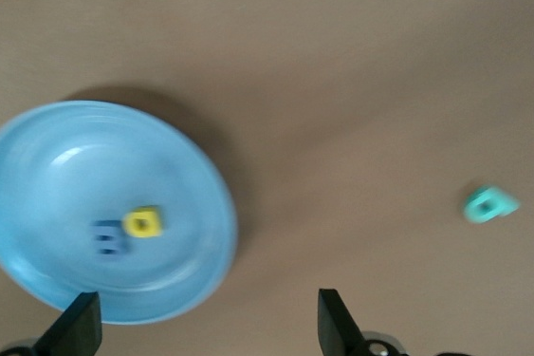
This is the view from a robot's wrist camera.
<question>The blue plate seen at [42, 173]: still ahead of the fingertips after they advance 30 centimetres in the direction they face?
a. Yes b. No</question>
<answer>b</answer>
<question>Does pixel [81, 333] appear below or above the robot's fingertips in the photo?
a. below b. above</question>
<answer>a</answer>
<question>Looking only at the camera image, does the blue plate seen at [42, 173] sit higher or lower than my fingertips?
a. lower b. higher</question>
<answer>b</answer>
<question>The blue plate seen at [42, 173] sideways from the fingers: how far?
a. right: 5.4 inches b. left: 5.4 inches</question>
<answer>b</answer>
